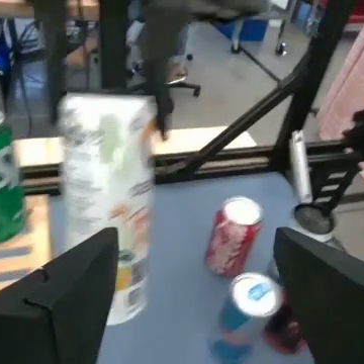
<question>Along the gripper's pointing direction, would the held can at pixel 108,203 lie beyond a 0.04 m advance?</question>
<answer>Yep.</answer>
<question>Is the held can at pixel 108,203 found on the right side of the jaws from the camera's view?</question>
<answer>Nope.</answer>
